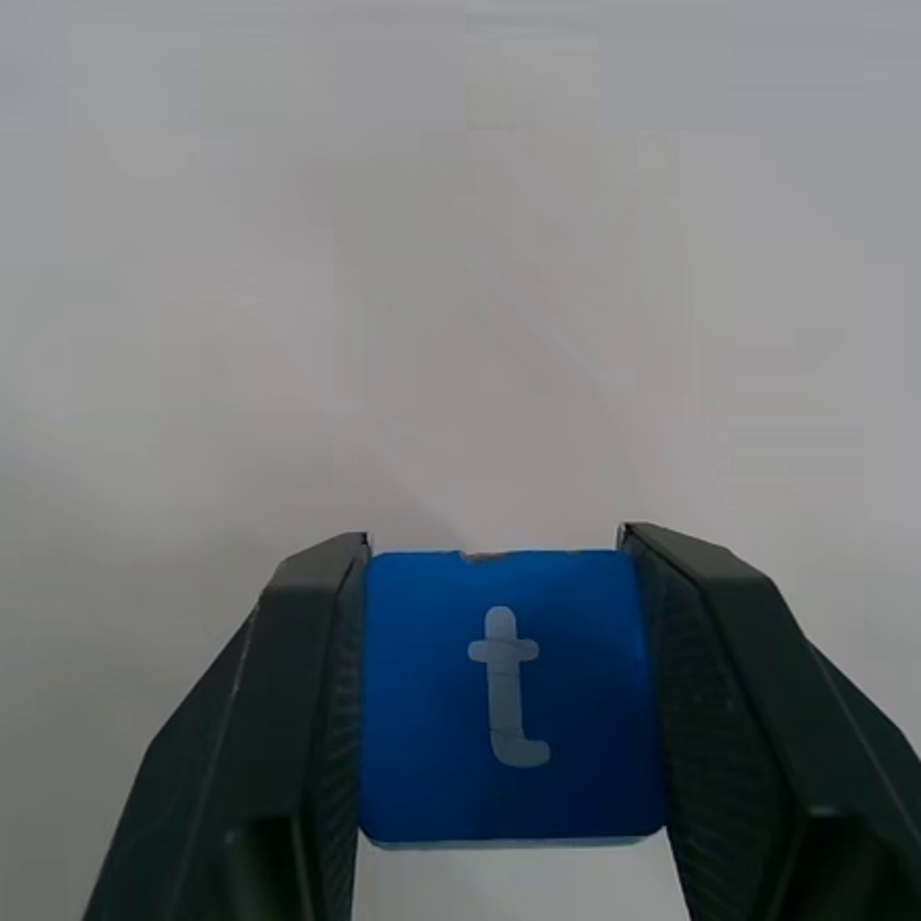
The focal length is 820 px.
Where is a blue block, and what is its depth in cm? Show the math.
Pixel: (468, 762)
Edge pixels: (508, 556), (512, 839)
Size in the image = √((512 - 508)² + (839 - 556)²) = 283 px
Physical size ≈ 3.0 cm
Distance = focal length × physical size / size in the image = 820 × 3.0 / 283 = 8.7 cm
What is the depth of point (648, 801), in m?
0.08
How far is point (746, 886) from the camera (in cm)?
6.4
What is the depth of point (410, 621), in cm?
9.1
